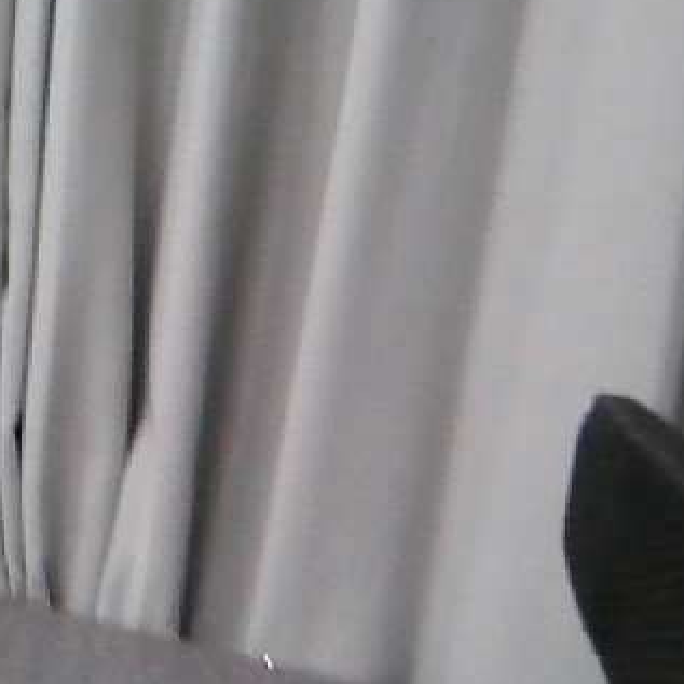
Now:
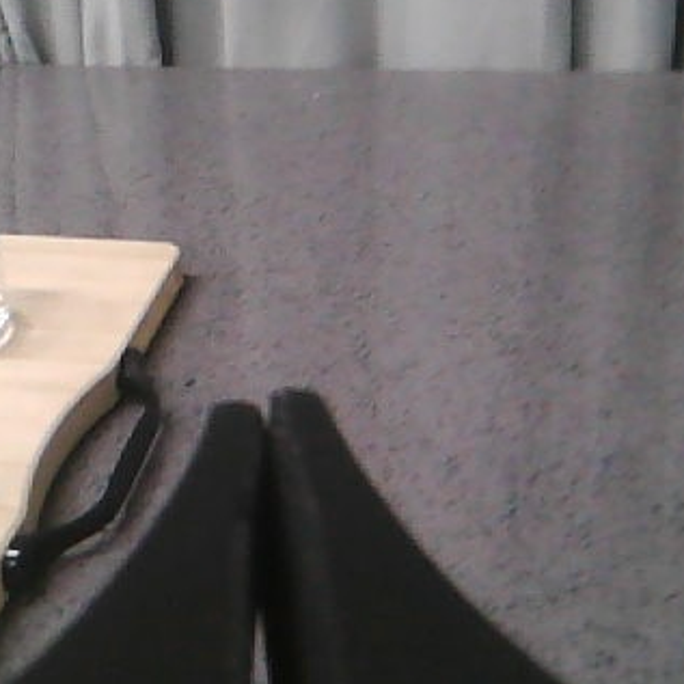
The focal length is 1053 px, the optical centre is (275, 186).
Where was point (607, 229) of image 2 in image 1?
out of view
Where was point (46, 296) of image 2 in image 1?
out of view
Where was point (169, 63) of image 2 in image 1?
[186, 633]
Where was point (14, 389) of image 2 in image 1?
out of view
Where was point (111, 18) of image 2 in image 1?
[136, 575]
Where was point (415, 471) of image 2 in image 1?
out of view
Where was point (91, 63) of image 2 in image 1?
[104, 615]
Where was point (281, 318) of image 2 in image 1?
out of view
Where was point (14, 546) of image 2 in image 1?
out of view
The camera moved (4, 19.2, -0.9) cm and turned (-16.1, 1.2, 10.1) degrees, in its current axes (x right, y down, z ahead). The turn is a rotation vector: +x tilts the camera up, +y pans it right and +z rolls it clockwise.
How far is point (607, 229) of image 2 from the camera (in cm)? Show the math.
In image 1: out of view, so can't triangulate
Depth by eye ≈ 49.9 cm
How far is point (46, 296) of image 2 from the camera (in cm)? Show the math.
In image 1: out of view, so can't triangulate
Depth by eye ≈ 41.8 cm
